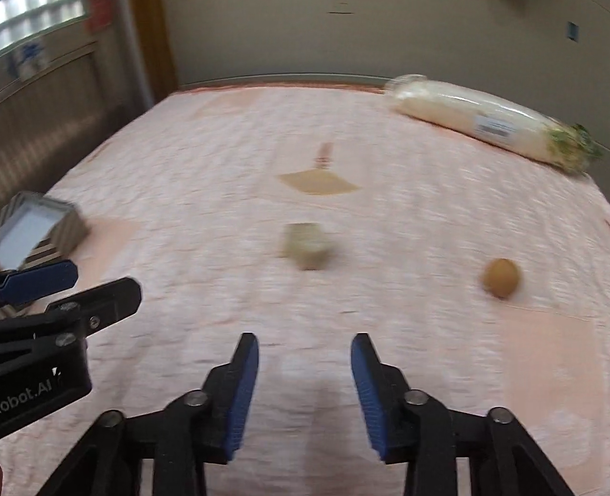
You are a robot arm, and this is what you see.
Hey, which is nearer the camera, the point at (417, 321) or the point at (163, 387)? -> The point at (163, 387)
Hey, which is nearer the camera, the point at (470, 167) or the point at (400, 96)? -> The point at (470, 167)
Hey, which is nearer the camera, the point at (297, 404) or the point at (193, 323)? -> The point at (297, 404)
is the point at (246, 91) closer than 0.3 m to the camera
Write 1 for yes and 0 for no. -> 0
